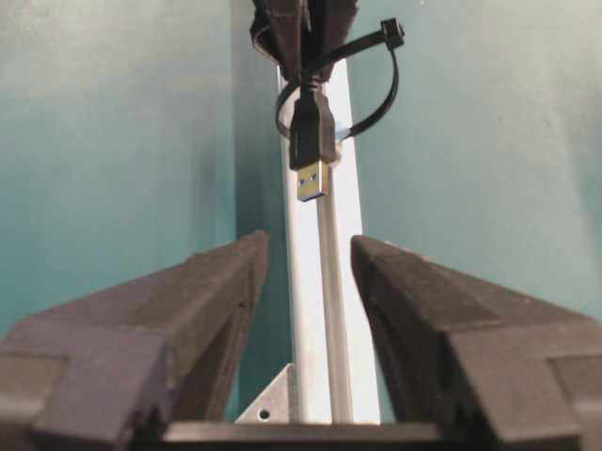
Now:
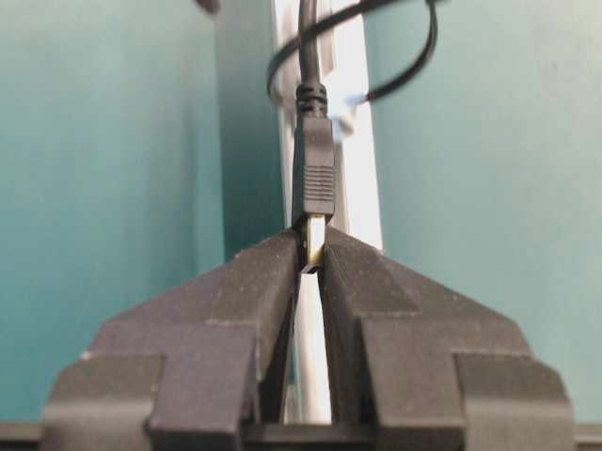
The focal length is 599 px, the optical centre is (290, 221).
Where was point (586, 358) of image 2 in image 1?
hidden
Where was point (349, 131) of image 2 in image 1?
[337, 159]
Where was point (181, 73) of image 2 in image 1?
[206, 121]
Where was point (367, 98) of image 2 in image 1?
[351, 131]
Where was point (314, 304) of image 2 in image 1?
[311, 289]
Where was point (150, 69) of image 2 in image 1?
[182, 118]
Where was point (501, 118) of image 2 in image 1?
[460, 158]
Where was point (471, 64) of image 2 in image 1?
[435, 117]
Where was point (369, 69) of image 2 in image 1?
[354, 120]
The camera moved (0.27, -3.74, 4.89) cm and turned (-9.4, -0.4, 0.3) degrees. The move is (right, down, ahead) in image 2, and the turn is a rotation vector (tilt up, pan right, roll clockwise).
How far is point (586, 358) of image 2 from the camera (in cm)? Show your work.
Same point in image 1: hidden, so can't triangulate
Depth ≈ 21.2 cm
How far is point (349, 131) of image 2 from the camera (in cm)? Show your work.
Same point in image 1: (337, 159)
Lens distortion: small
With the camera's turn undone = (337, 159) rotated by (9.4, 0.4, -0.3) degrees = (342, 57)
Disparity in y = 57 - 131 = -74 px
Pixels from centre = 57 - 221 = -164 px
Depth = (focal length · move down - pixels from centre · move ahead) / disparity = (599 · (-3.74) - (-164) · 4.89) / (-74) = (-2240.26 - (-801.96)) / (-74) = -1438.3 / (-74) = 19.4 cm
